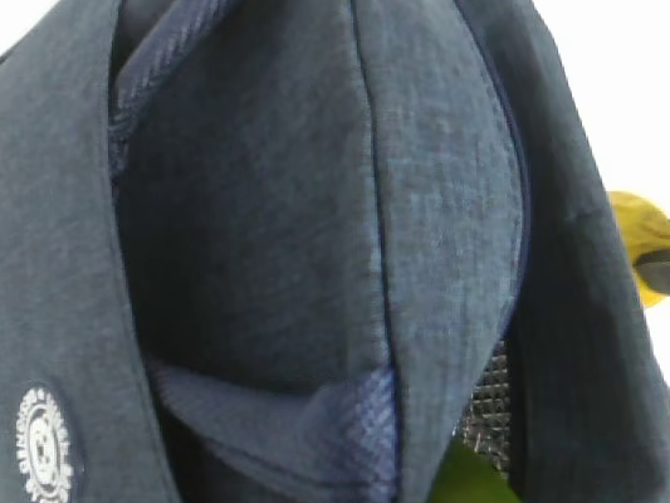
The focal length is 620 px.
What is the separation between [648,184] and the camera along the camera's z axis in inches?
20.58

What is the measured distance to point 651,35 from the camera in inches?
23.38

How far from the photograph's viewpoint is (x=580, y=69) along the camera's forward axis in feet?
1.730

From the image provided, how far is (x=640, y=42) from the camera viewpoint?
581mm

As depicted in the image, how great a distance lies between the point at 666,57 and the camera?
23.43 inches

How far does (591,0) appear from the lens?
0.564m

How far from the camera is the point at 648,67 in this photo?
574 mm

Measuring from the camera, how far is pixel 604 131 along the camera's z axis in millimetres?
517
